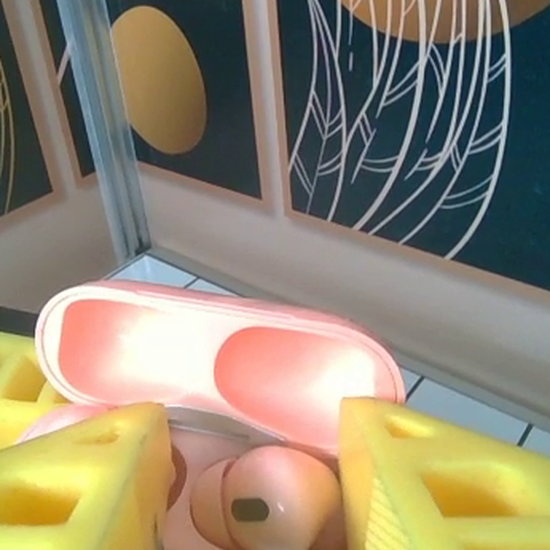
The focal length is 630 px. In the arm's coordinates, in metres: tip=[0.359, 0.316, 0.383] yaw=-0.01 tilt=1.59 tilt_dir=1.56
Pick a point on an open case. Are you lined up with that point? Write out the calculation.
Open case: pixel (216, 364)
Where the gripper would land, going straight down: (253, 438)
Gap right in the picture: about -0.005 m
Gap up in the picture: about 0.010 m
Picture right, in the arm's axes = (cos(yaw), sin(yaw)) = (cos(-0.01), sin(-0.01)) = (1.000, -0.010)
Picture up, in the arm's axes = (-sin(yaw), cos(yaw)) = (0.010, 1.000)
Move = gap right * picture right + gap up * picture up = -0.005 * (1.000, -0.010) + 0.010 * (0.010, 1.000) = (-0.005, 0.010) m
Target = tip + move = (0.359, 0.316) + (-0.005, 0.010) = (0.354, 0.326) m
Length of the move = sqrt((-0.005)^2 + 0.010^2) = 0.011 m
Lined up (within 0.02 m)? 0.011 < 0.02, so yes
